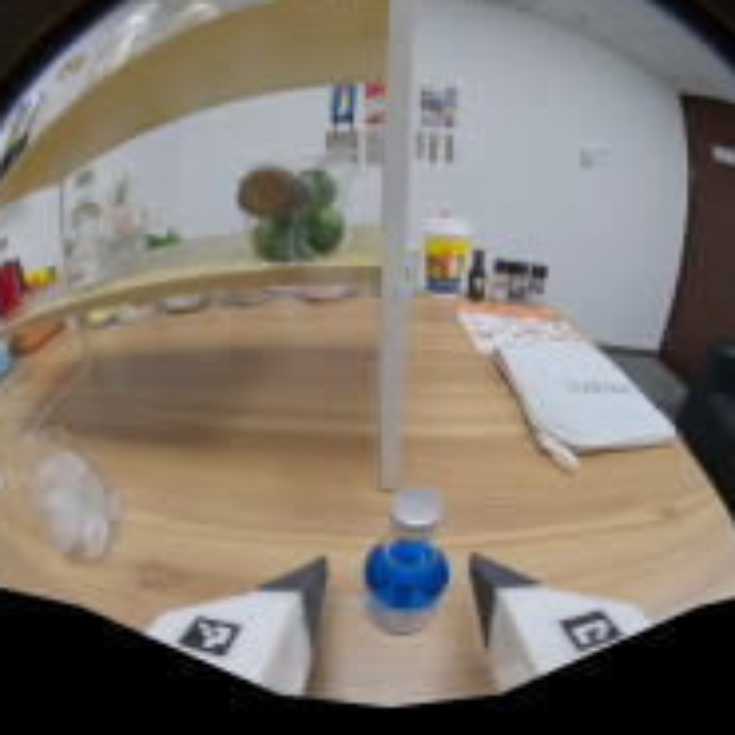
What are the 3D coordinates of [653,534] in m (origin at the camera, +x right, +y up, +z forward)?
(0.225, -0.127, 0.177)

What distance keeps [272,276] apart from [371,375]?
23.2 centimetres

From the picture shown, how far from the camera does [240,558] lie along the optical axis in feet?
0.620

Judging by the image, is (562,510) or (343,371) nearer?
(562,510)

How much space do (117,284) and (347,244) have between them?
0.160m

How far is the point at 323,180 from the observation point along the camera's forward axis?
5.91 inches

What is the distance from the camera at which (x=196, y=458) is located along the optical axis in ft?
0.883

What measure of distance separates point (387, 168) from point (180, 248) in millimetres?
245

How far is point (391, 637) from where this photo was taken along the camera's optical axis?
0.145 metres

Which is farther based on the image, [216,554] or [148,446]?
[148,446]

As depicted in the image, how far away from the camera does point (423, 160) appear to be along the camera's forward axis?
1670 mm

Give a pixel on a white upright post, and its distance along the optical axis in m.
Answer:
[399,248], 0.156 m

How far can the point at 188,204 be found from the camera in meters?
1.785

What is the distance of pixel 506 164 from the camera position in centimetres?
163.8

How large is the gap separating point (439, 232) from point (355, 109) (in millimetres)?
1560

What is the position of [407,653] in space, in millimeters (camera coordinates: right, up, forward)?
(18, -151, 136)

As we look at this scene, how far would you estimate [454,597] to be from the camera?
6.50 inches

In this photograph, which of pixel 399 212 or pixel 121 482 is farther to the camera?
pixel 121 482

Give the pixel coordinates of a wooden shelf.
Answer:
[204,69]
